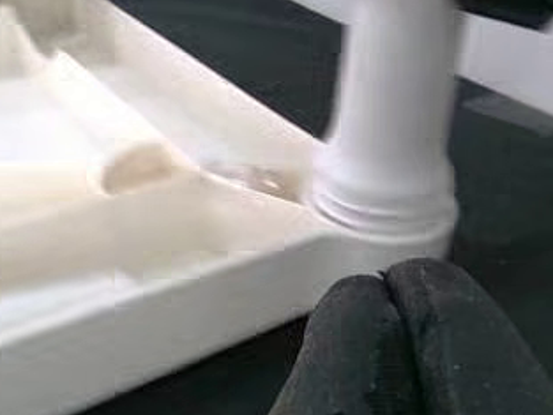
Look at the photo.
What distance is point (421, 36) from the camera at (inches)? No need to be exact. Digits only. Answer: 8
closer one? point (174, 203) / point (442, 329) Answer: point (442, 329)
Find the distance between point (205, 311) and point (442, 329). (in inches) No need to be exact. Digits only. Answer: 6
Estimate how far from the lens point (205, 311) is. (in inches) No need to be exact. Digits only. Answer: 9
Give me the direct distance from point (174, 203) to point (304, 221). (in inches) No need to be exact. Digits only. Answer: 2
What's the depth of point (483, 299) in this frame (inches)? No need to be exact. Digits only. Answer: 3
